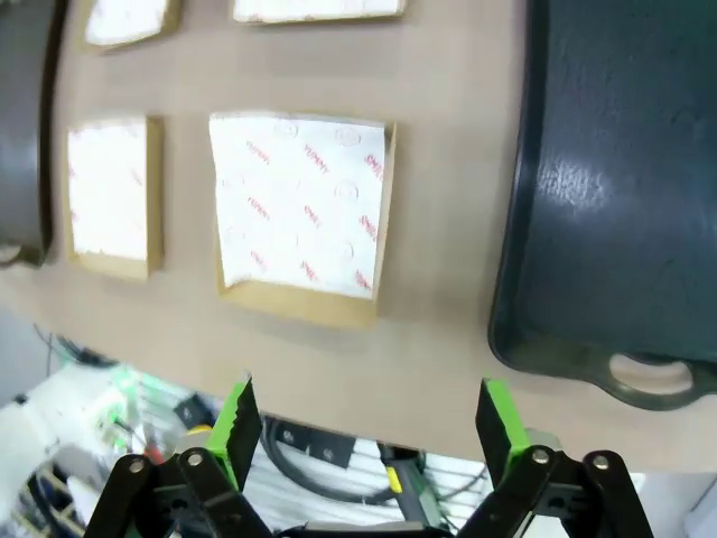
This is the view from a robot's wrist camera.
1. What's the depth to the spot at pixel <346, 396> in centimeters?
33.4 centimeters
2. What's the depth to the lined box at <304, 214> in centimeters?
30.1 centimeters
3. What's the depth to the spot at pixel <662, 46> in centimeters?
19.6 centimeters
